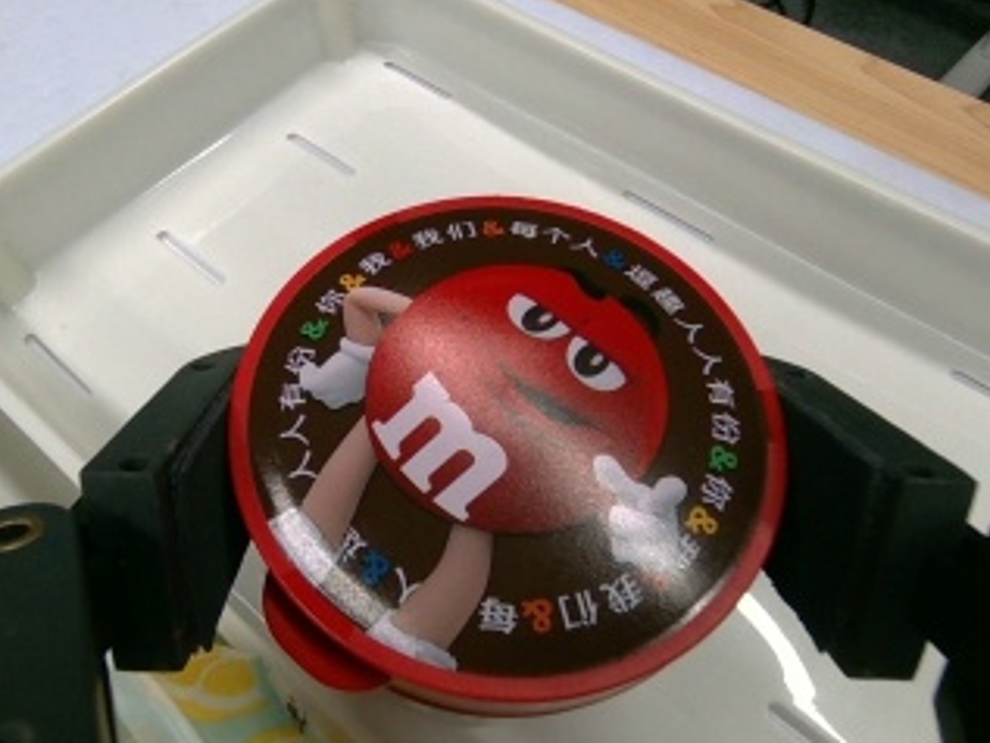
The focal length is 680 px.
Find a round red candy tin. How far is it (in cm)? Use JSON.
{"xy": [507, 438], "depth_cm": 8.3}
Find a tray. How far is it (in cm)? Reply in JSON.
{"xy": [363, 104], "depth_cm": 26.7}
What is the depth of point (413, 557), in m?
0.08
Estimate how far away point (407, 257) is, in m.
0.10
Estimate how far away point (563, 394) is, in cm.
8.6
